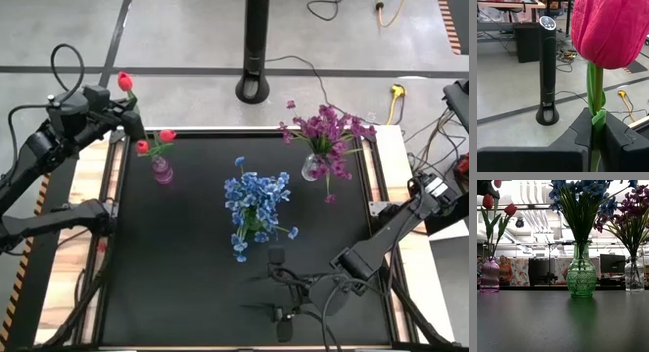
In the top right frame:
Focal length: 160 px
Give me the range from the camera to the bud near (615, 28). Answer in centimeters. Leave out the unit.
6.9
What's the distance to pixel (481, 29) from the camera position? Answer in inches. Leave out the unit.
98.7
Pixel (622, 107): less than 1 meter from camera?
No
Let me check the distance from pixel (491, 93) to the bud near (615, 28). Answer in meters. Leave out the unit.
2.158
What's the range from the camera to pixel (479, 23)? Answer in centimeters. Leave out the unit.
245.3
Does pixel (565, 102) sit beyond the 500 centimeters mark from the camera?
No
